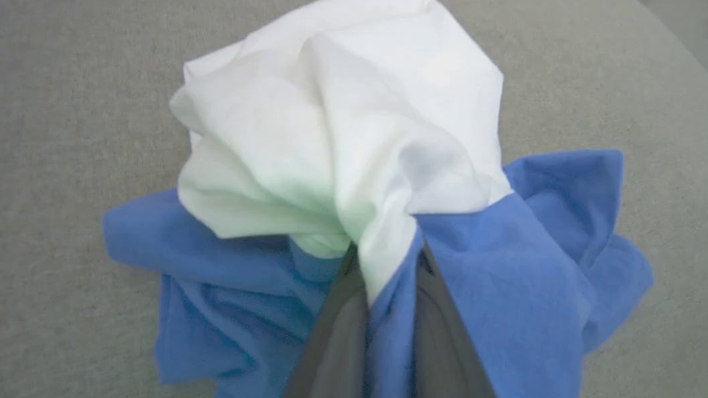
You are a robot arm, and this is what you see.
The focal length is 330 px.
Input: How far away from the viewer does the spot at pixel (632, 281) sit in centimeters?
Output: 18.4
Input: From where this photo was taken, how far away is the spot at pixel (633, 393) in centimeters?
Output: 16.6
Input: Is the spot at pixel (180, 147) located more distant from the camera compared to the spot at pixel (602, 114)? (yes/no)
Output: No.
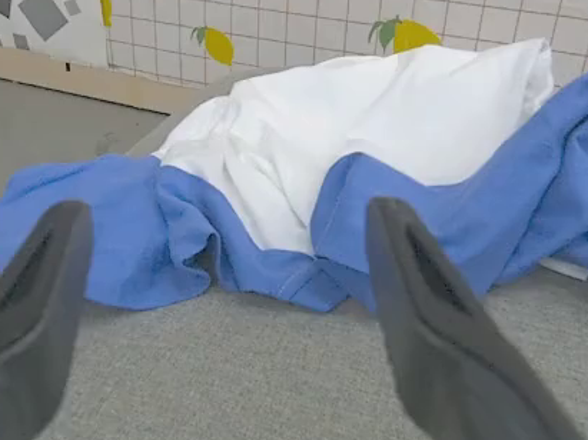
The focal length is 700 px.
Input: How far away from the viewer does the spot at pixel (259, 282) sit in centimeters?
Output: 33.0
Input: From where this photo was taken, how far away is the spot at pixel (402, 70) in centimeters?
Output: 45.6
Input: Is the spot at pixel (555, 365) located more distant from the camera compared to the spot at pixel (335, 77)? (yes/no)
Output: No.
